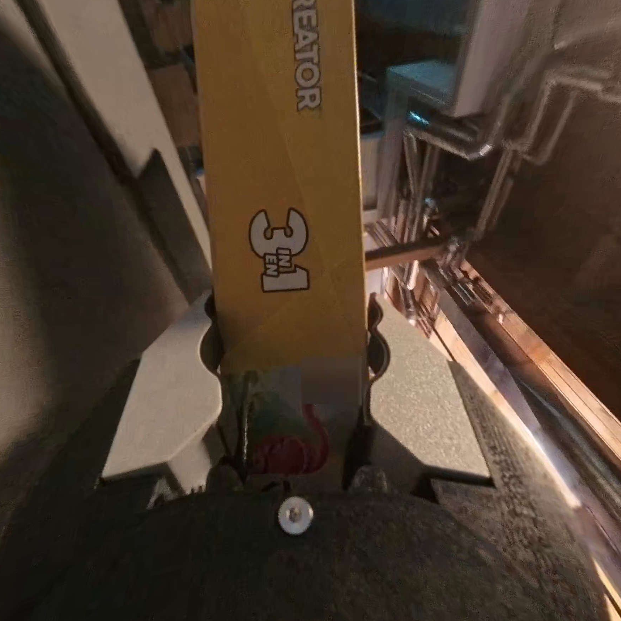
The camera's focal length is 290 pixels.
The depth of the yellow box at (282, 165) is 0.11 metres.
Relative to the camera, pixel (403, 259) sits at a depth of 3.40 metres.
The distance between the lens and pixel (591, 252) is 2.36 metres.
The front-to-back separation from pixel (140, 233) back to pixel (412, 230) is 3.36 metres.
